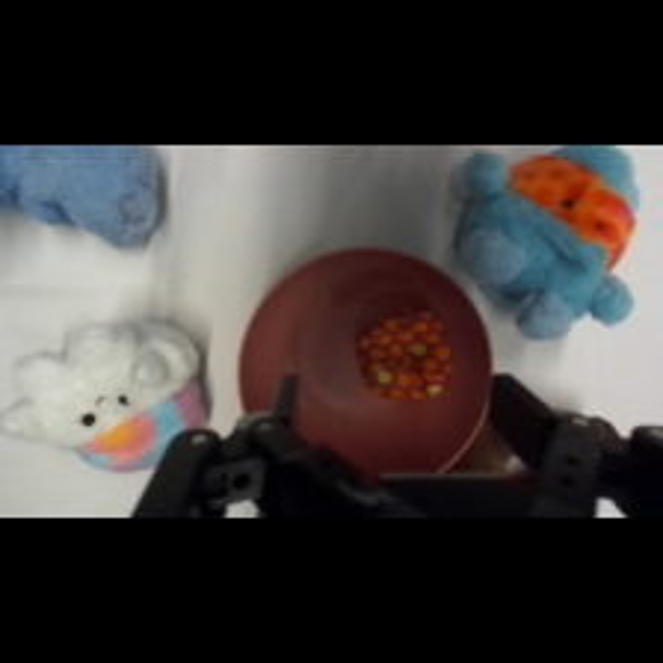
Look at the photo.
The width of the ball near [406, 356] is 73 mm.
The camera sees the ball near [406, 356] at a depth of 292 mm.
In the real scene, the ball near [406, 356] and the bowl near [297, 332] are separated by 91 mm, point to point.
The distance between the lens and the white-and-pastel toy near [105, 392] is 250 mm.
